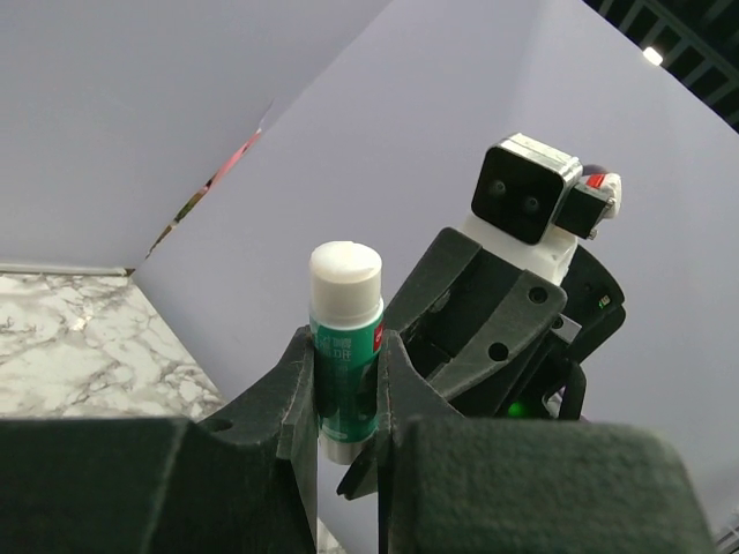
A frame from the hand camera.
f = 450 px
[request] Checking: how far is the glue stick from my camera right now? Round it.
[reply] 0.11 meters
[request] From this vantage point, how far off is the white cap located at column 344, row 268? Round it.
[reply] 0.11 meters
